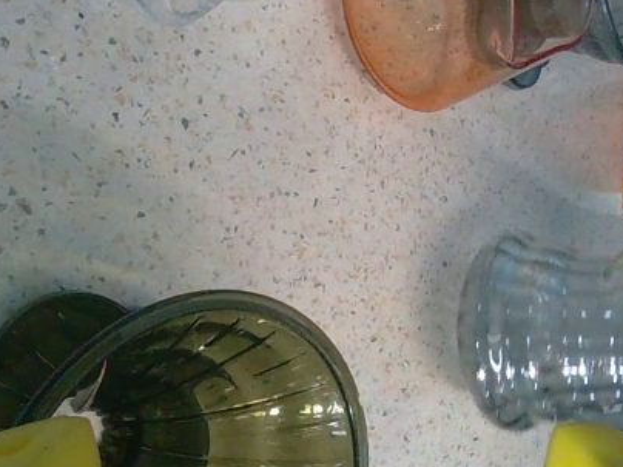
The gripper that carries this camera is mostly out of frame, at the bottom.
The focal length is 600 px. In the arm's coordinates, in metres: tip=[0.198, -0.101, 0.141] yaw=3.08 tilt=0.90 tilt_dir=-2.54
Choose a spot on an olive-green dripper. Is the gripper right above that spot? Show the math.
Olive-green dripper: at (236, 403)
Spot straight below the gripper: (42, 353)
Gap right in the picture ≈ 0.045 m
Gap up in the picture ≈ -0.015 m
Picture right, in the arm's axes = (cos(yaw), sin(yaw)) = (cos(3.08), sin(3.08)) = (-0.998, 0.062)
Picture up, in the arm's axes = (-sin(yaw), cos(yaw)) = (-0.062, -0.998)
Move = gap right · picture right + gap up · picture up = 0.045 · (-0.998, 0.062) + (-0.015) · (-0.062, -0.998) = (-0.044, 0.018) m
New position = tip + move = (0.198, -0.101) + (-0.044, 0.018) = (0.154, -0.083) m
Distance to move = √((-0.044)² + 0.018²) = 0.048 m
Lined up (within 0.02 m)? 0.048 ≥ 0.02, so no
